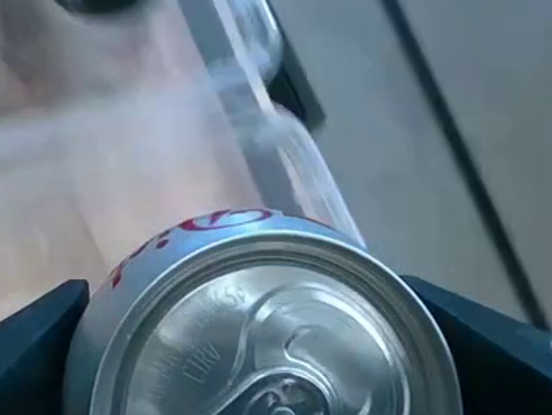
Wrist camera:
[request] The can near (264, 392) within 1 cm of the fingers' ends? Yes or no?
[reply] no
